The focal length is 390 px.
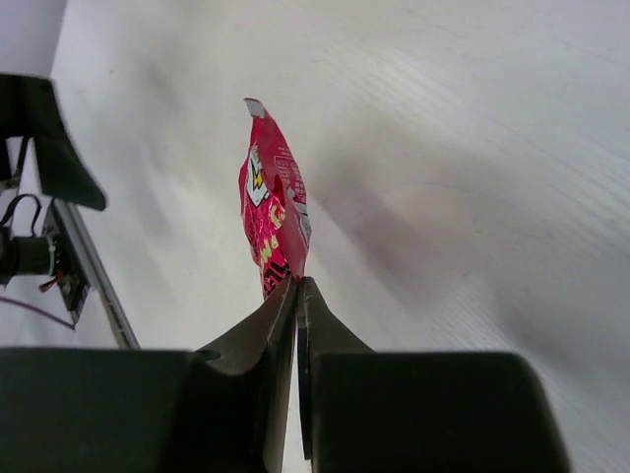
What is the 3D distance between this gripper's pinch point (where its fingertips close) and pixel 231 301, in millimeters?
200

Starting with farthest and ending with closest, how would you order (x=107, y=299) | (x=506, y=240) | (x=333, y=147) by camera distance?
(x=107, y=299) > (x=333, y=147) > (x=506, y=240)

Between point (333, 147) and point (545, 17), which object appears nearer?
point (545, 17)

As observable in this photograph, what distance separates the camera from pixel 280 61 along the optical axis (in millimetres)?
302

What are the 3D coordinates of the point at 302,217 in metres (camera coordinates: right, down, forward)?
(-0.005, -0.010, 0.157)

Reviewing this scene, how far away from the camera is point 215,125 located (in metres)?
0.358

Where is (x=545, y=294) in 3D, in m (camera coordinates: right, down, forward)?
(0.108, 0.024, 0.179)

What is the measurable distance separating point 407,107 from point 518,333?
5.47 inches

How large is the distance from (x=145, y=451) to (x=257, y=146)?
0.501 feet

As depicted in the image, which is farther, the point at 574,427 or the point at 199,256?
the point at 199,256

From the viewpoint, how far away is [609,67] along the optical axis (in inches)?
6.52

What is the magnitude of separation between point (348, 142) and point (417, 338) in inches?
5.19

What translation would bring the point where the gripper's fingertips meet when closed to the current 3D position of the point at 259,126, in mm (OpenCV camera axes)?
(-19, -70, 27)

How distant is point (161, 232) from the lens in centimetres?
41.8

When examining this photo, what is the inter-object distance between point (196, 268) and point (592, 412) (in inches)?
12.45

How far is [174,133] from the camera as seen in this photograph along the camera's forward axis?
1.332 ft

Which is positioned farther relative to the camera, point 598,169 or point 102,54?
point 102,54

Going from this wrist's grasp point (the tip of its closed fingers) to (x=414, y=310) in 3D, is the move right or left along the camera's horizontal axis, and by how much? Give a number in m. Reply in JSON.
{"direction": "right", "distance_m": 0.064}

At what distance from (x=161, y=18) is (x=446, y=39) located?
1.172 ft

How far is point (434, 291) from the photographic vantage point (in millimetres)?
216

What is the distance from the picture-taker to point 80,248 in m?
0.579

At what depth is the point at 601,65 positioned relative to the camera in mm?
167

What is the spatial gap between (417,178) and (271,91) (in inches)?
5.99

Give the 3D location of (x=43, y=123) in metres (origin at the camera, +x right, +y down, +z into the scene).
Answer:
(-0.227, -0.099, 0.319)

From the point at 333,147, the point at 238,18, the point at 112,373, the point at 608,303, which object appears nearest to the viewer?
the point at 112,373

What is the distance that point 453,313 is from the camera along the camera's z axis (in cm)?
20.8

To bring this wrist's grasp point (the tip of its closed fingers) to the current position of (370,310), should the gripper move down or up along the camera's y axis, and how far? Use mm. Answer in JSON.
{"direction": "down", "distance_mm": 26}
